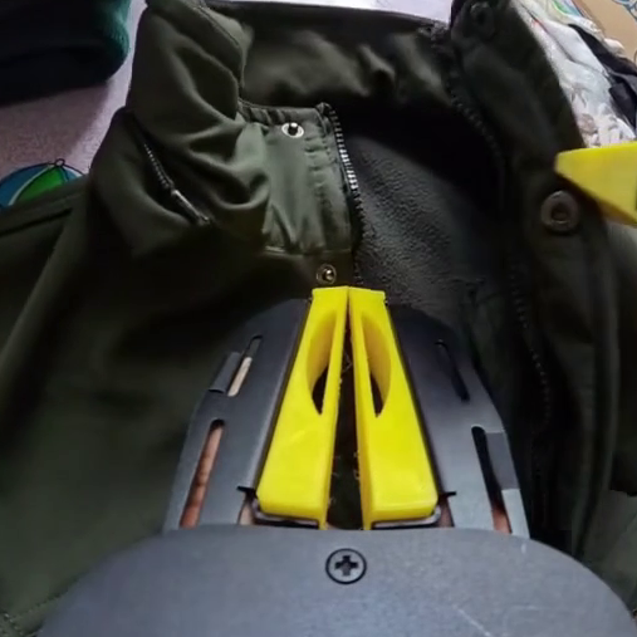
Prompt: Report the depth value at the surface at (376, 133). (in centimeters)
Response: Roughly 19.5 centimeters

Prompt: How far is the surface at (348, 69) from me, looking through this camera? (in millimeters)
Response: Roughly 200 millimeters

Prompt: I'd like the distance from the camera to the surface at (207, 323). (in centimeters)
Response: Roughly 15.2 centimeters

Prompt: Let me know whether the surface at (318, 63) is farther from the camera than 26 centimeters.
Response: Nope

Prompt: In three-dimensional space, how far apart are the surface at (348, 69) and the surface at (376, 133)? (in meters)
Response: Roughly 0.056 meters

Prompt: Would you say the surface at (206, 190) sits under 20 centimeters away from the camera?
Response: Yep

